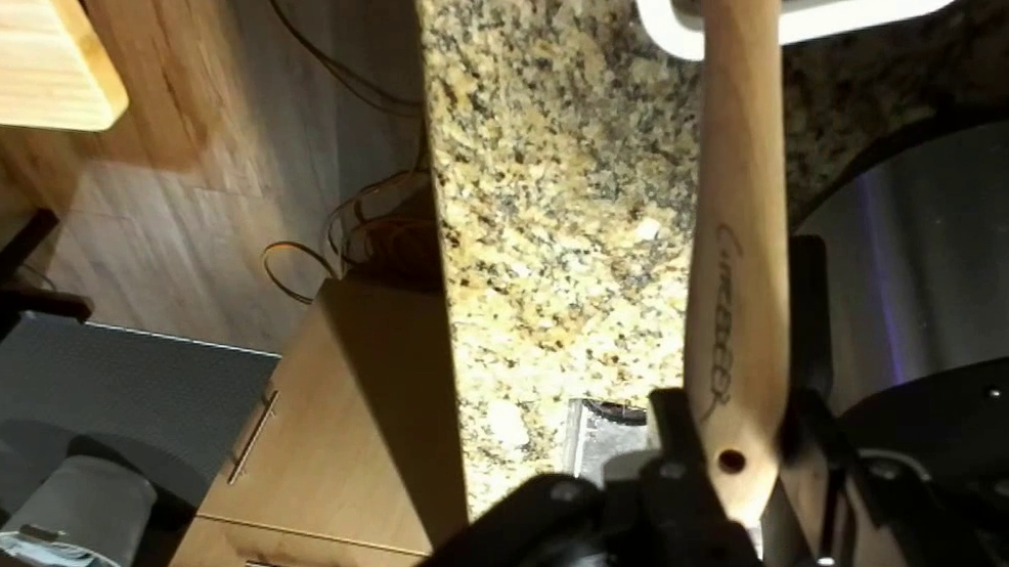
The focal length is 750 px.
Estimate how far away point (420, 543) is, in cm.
130.2
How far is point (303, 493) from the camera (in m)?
1.348
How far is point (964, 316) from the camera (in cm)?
29.2
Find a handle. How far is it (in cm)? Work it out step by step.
Pixel: (736, 334)
Opposite edges: (691, 258), (786, 262)
Size in the image = sqrt((786 - 691)^2 + (262 - 258)^2) = 95 px
Physical size: about 2.1 cm
Depth = focal length * physical size / size in the image = 750 * 2.1 / 95 = 16.6 cm
